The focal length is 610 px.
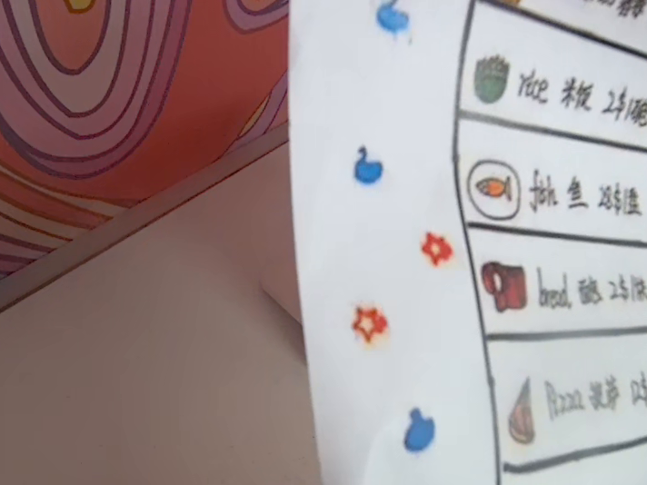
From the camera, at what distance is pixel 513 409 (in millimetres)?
119

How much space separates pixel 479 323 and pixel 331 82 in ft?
0.169

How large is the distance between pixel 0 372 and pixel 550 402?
0.423m

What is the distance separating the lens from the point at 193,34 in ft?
1.782

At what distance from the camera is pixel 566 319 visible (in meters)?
0.131

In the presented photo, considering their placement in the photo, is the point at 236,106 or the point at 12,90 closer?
the point at 12,90

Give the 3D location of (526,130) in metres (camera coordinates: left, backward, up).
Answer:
(-0.043, -0.128, 0.022)

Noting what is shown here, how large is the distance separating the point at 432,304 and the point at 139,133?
1.603ft

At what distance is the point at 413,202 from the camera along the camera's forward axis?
4.43 inches

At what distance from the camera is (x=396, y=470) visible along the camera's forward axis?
0.339ft

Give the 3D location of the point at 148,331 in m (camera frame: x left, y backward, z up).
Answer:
(0.138, -0.492, -0.068)

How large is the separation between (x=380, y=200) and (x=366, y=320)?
2.0 cm

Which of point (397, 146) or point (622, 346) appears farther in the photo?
point (622, 346)

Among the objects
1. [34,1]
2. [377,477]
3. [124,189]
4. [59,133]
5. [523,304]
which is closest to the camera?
[377,477]

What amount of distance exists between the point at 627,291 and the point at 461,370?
0.058 m

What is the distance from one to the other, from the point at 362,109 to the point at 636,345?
90mm

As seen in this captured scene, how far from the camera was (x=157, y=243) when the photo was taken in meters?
0.548

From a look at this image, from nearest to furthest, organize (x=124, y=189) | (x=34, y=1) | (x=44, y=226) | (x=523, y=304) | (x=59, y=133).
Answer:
(x=523, y=304), (x=34, y=1), (x=59, y=133), (x=44, y=226), (x=124, y=189)

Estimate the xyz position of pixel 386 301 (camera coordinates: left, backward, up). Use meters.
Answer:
(-0.012, -0.108, -0.010)

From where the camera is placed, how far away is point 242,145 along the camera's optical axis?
67.9cm

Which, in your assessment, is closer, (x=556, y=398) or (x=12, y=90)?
(x=556, y=398)

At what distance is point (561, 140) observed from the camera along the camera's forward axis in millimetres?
133

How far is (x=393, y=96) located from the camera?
0.111 meters
